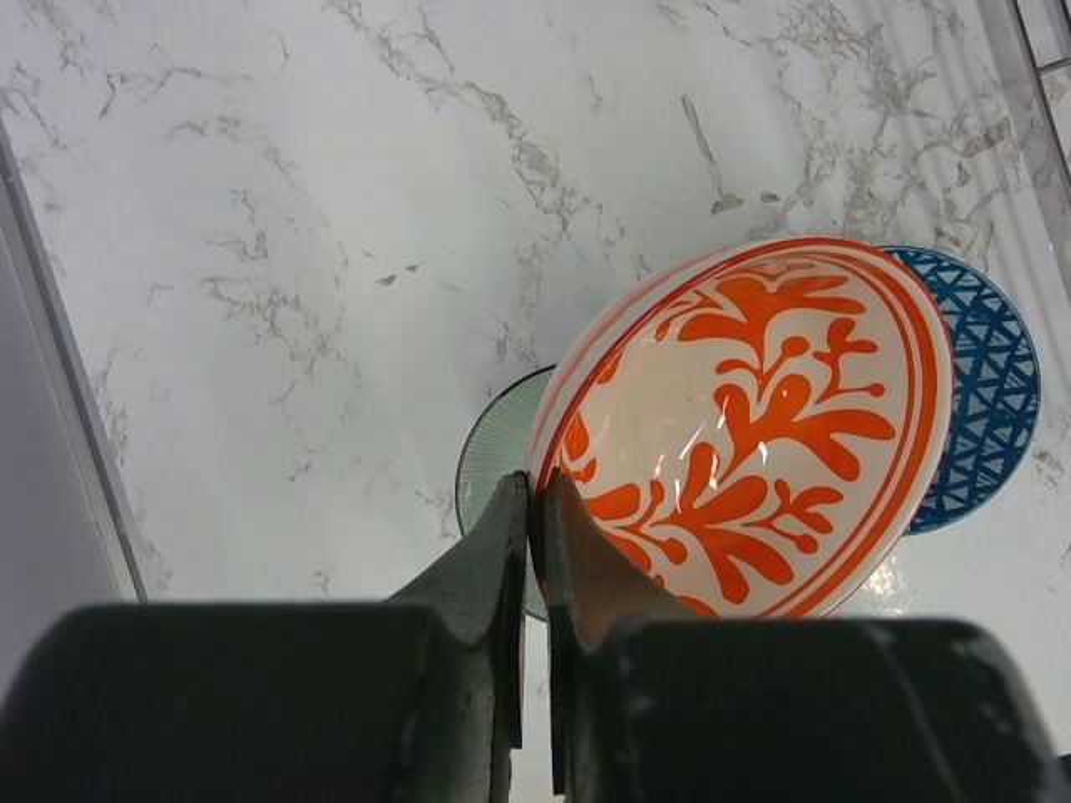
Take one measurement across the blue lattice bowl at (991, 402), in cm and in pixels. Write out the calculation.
True size ≈ 9.9 cm
Edge pixels: (956, 259), (981, 504)
Size in pixels = √((981 - 956)² + (504 - 259)²) = 246 px
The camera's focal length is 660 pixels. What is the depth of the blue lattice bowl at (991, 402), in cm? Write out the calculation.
Depth = focal length · true size / size in pixels = 660 · 9.9 / 246 = 26.6 cm
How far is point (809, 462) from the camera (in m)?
0.193
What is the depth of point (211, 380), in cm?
34.3
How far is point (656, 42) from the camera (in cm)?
32.1
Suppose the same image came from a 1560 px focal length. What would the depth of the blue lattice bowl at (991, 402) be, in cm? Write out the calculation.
Depth = focal length · true size / size in pixels = 1560 · 9.9 / 246 = 62.8 cm
